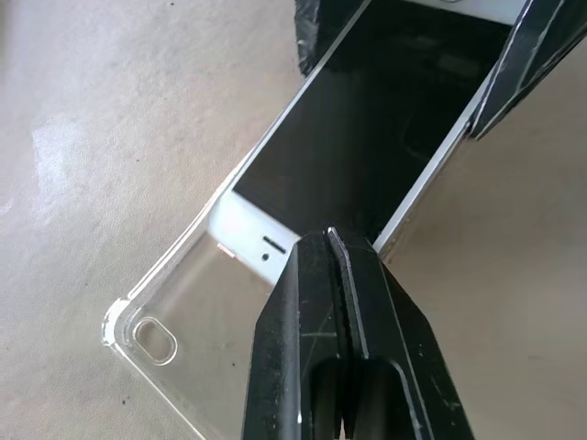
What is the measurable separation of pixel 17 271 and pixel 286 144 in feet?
0.368

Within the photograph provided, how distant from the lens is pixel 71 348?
0.398 feet

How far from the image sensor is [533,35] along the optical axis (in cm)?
8.6

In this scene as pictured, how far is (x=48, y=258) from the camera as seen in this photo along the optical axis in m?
0.135

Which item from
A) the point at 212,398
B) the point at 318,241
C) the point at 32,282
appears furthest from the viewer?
the point at 32,282

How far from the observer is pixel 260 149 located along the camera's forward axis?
12.1 centimetres

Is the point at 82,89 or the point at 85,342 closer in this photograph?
the point at 85,342

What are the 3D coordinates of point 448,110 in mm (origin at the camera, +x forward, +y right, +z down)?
(107, 46, -33)

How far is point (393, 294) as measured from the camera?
0.066 metres

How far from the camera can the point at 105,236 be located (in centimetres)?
13.5

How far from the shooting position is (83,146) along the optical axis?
152mm

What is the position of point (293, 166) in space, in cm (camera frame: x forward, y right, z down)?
(11.7, 0.0, -1.8)

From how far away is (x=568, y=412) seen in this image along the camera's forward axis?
0.314ft

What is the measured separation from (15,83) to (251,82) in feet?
0.388

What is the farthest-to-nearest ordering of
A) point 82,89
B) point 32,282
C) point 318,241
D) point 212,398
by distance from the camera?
point 82,89
point 32,282
point 212,398
point 318,241

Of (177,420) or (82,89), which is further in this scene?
(82,89)

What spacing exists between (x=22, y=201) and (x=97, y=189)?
3.3cm

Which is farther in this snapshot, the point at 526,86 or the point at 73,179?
the point at 73,179

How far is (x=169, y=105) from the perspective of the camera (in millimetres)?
153

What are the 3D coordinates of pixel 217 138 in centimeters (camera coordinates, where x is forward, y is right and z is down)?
(14.4, -3.0, -3.3)

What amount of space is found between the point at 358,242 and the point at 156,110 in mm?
114

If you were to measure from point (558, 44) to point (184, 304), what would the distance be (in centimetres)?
12.7

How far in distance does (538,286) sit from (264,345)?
91mm
